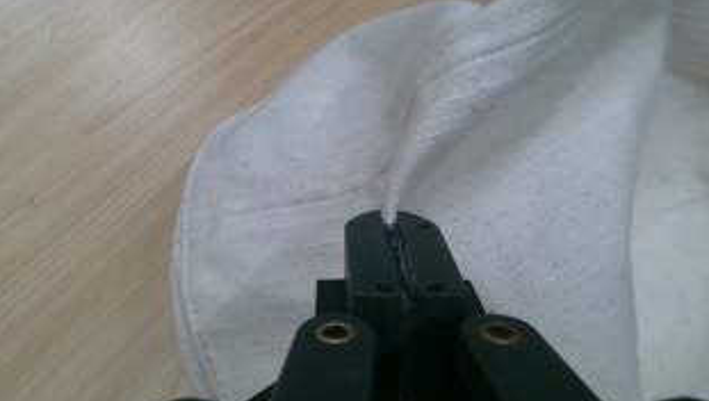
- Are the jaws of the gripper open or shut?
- Shut.
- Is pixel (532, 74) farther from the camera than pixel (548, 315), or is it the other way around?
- Pixel (532, 74)
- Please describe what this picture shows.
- A black two-jawed gripper is pinching a fold of white, stitched fabric that rests on a light wood-grain surface.
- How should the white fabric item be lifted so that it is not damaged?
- Lift it gently, without tugging.
